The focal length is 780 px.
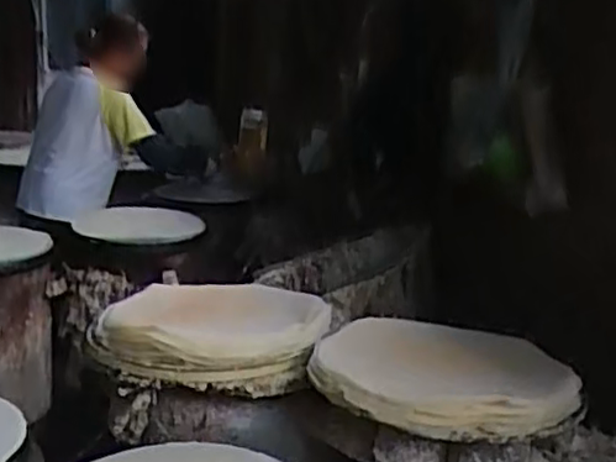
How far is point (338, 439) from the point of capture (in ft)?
3.60

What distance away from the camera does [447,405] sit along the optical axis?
94.3 cm

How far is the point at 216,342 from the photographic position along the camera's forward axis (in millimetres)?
1148

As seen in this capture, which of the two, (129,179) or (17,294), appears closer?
(17,294)

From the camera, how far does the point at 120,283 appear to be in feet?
7.09

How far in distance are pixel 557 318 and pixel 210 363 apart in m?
1.00

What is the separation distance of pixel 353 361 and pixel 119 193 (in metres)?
1.95

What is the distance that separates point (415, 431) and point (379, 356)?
18.8 centimetres

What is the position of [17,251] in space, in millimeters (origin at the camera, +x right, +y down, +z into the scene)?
(-775, 55, 2122)

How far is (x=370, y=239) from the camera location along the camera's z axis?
77.91 inches

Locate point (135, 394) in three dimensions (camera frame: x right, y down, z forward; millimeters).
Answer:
(-255, 242, 1164)

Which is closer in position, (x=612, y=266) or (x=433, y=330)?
(x=433, y=330)

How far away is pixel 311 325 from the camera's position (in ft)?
4.04

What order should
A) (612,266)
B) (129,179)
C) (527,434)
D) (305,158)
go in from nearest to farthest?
(527,434), (612,266), (305,158), (129,179)

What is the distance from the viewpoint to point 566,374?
1.07 metres

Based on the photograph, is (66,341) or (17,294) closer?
(17,294)

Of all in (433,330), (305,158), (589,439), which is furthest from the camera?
(305,158)

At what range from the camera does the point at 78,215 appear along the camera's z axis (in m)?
2.40

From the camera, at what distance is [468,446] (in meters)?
0.96

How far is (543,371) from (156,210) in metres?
1.73

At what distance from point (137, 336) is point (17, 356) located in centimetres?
101.8

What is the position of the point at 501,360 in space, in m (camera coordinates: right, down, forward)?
(0.294, 0.196, 1.169)

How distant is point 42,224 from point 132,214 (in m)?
0.29
